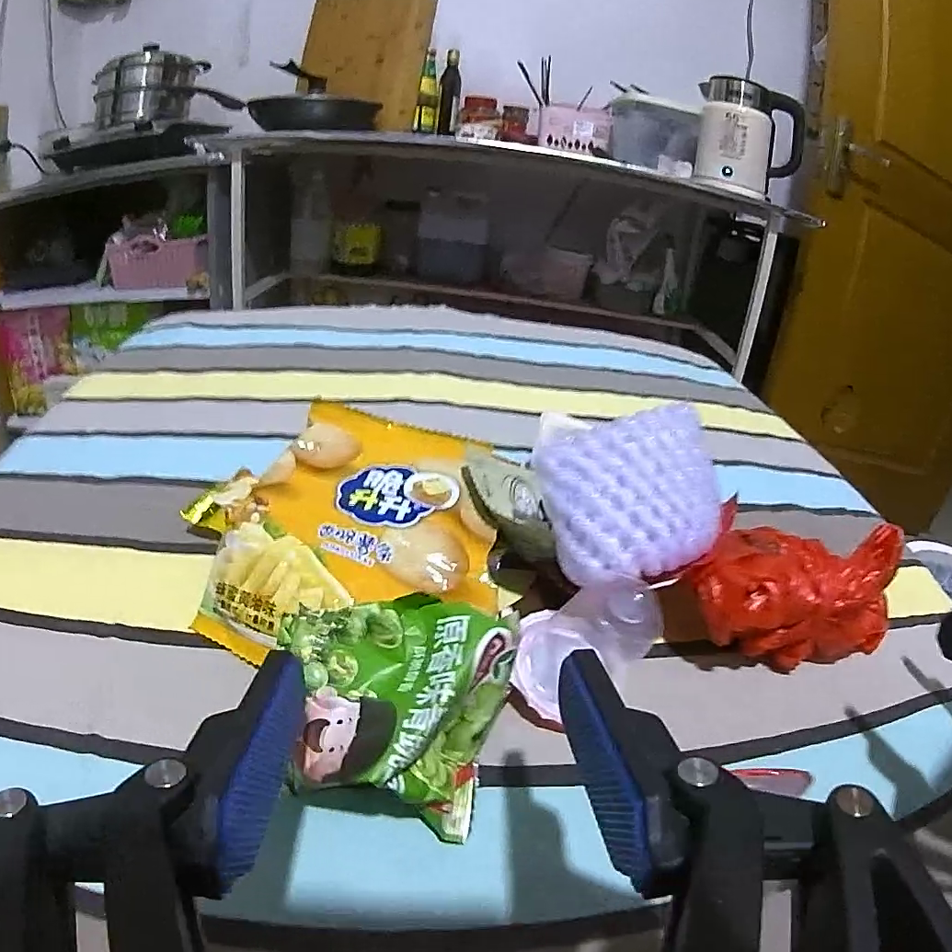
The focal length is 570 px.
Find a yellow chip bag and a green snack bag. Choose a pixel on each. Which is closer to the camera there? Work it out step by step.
Yellow chip bag: at (362, 511), depth: about 20.7 cm
Green snack bag: at (404, 690), depth: about 13.7 cm
Compare the depths: 13.7 < 20.7
Closer: green snack bag
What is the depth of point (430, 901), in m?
0.121
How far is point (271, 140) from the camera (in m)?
0.815
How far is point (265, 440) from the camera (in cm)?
31.0
